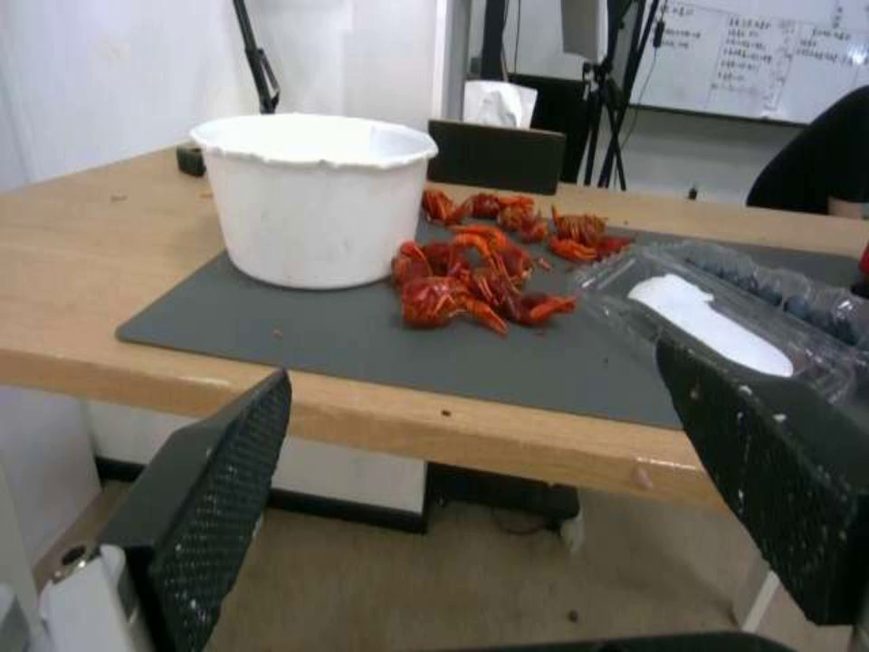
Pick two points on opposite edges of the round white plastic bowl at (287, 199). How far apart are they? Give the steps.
True size ≈ 18.7 cm
Edges: (214, 194), (419, 209)
Size in pixels = √((419 - 214)² + (209 - 194)²) = 206 px
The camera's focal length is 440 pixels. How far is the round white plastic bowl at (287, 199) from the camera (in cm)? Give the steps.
Depth = focal length · true size / size in pixels = 440 · 18.7 / 206 = 39.9 cm
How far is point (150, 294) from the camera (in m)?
0.406
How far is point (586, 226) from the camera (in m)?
0.523
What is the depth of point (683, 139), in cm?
261.6
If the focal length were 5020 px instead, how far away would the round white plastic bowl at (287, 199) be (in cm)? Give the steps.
Depth = focal length · true size / size in pixels = 5020 · 18.7 / 206 = 455.7 cm
